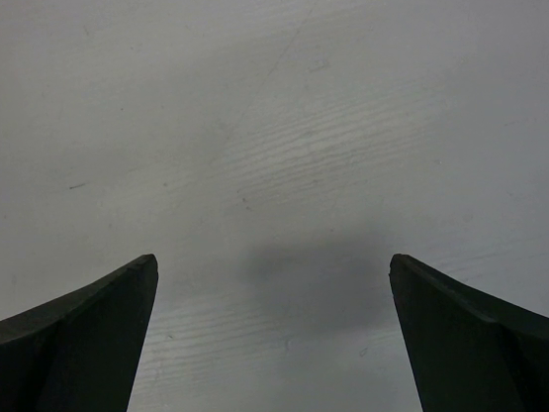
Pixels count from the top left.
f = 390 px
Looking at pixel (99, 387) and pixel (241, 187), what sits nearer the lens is pixel (99, 387).
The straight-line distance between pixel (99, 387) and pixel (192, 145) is 132mm.
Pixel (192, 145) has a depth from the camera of 206mm.
